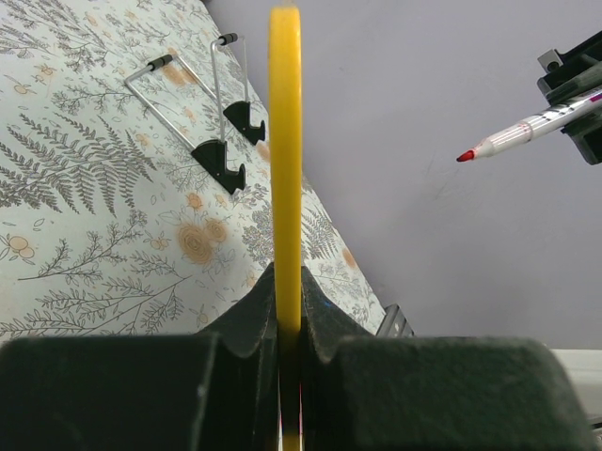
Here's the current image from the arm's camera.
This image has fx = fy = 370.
extra depth of the surface at column 460, row 194 over the surface at column 281, row 189	57.2 cm
nearer to lens (the surface at column 478, row 164 / the surface at column 87, row 247)	the surface at column 87, row 247
dist the surface at column 478, row 132 to the surface at column 262, row 286	61.3 cm
